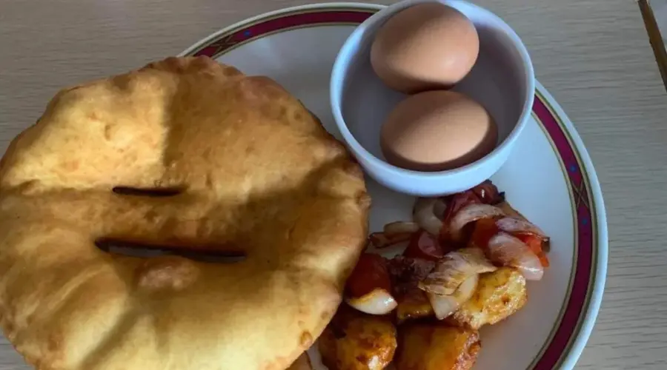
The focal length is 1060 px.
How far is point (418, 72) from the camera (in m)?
0.575
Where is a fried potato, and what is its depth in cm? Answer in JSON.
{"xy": [493, 299], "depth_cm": 54.6}
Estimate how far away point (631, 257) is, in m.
0.608
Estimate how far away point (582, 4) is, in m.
0.690
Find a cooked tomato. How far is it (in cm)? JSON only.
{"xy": [368, 275], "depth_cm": 54.9}
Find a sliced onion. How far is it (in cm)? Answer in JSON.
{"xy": [455, 271], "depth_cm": 53.9}
